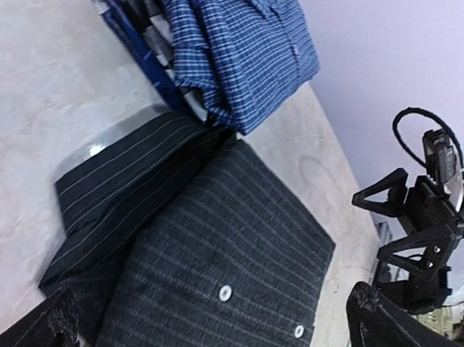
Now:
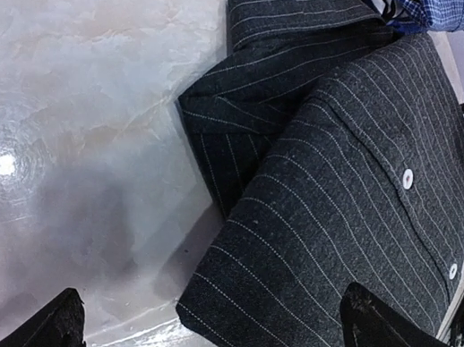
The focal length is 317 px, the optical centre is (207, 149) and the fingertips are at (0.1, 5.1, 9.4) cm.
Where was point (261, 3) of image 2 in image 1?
[79, 182]
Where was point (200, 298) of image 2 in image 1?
out of view
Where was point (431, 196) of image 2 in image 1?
[259, 288]
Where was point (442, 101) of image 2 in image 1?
[263, 201]
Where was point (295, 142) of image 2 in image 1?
[118, 309]
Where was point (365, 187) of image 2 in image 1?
[182, 318]
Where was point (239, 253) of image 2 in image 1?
out of view
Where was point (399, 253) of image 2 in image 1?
[231, 345]
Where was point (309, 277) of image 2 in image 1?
out of view
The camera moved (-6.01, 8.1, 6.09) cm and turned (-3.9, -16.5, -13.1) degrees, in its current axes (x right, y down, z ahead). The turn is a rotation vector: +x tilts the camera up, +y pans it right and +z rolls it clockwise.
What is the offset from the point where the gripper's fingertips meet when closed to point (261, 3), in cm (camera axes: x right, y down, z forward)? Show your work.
Match in image 1: (79, 182)
Lens distortion: too large to triangulate
Depth by eye ≈ 17.3 cm
Right of the camera ≈ 3.2 cm
Down from the camera ≈ -8.7 cm
From the fingertips = (right, down, depth) - fingertips = (3.2, -8.7, 17.3) - (0.1, 5.1, 9.4) = (3.1, -13.8, 7.9) cm
Would closing now pinch that exact spot? no
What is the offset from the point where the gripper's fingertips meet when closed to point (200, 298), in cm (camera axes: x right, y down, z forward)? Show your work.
Match in image 1: out of view, so can't triangulate
Depth by eye ≈ 10.3 cm
Right of the camera ≈ -0.3 cm
Down from the camera ≈ 5.2 cm
From the fingertips = (right, down, depth) - fingertips = (-0.3, 5.2, 10.3) - (0.1, 5.1, 9.4) = (-0.4, 0.1, 0.9) cm
Would closing now pinch that exact spot? maybe
